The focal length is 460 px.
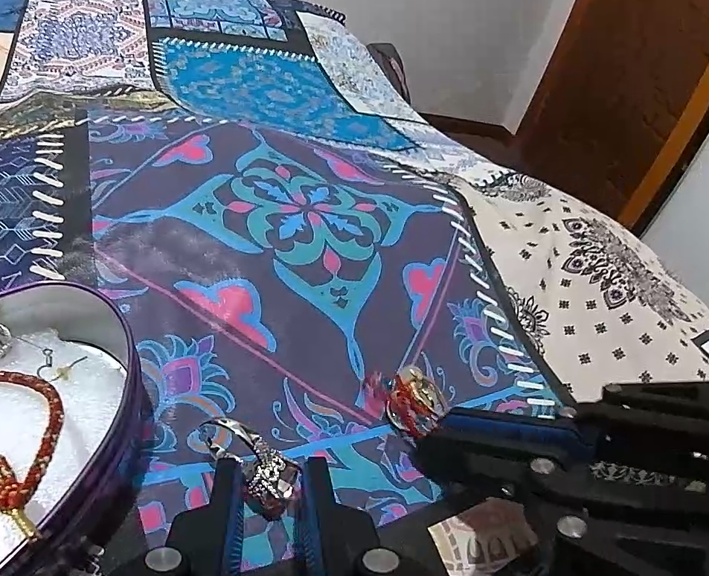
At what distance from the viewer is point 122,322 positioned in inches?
4.32

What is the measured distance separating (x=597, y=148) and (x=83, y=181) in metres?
1.969

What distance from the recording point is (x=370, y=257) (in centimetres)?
20.1

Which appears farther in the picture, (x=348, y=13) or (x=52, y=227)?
(x=348, y=13)

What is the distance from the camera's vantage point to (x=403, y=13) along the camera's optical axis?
145.6 centimetres

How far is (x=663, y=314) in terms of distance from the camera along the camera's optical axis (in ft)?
0.753

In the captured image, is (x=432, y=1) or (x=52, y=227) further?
(x=432, y=1)

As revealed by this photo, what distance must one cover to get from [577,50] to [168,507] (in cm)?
218.8

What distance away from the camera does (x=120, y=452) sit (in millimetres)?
95

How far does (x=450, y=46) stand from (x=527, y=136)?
60.1 cm

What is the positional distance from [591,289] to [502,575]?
0.177 meters

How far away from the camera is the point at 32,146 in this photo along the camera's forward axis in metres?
0.171

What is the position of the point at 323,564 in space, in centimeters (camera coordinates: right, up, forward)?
(-0.4, -5.1, 7.4)

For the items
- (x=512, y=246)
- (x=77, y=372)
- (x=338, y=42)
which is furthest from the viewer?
(x=338, y=42)

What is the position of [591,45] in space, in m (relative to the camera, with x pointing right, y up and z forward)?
(1.055, 1.070, 1.585)

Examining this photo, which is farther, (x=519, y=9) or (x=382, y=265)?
(x=519, y=9)

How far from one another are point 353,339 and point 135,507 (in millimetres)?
104

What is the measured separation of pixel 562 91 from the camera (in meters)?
1.777

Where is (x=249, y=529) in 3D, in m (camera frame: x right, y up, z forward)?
(-0.029, -0.069, 0.115)

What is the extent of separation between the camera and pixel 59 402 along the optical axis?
0.305ft

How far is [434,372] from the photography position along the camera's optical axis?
0.193 meters

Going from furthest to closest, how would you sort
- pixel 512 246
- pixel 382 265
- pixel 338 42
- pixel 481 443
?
pixel 338 42, pixel 512 246, pixel 382 265, pixel 481 443

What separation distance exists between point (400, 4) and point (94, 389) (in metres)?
1.703
